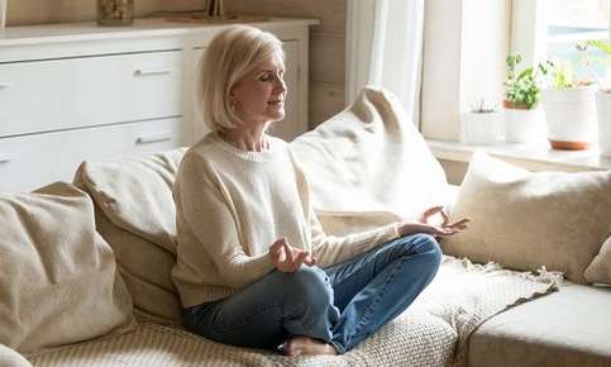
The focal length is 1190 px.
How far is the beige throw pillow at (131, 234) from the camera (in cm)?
268.8
